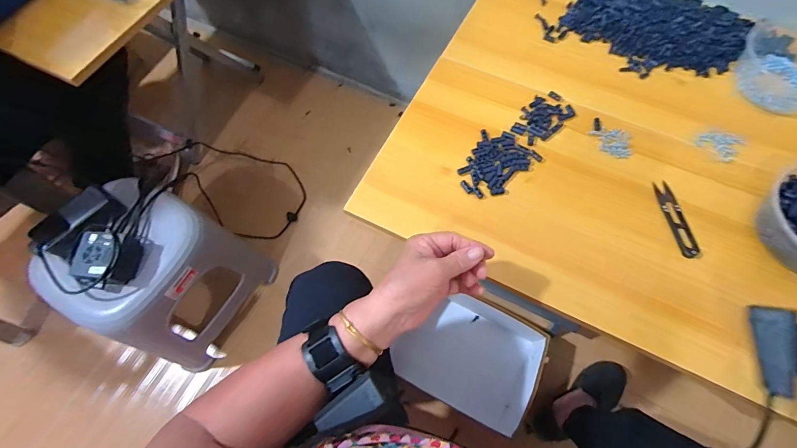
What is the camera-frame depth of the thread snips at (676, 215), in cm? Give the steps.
Opposite edges: (654, 182), (691, 259)
True size parallel to the image plane ≈ 10.4 cm
Size in pixels = √((691 - 654)² + (259 - 182)²) = 85 px
Focal length ≈ 370 px
Distance from the camera = focal length × true size / size in pixels = 370 × 10.4 / 85 = 45.3 cm
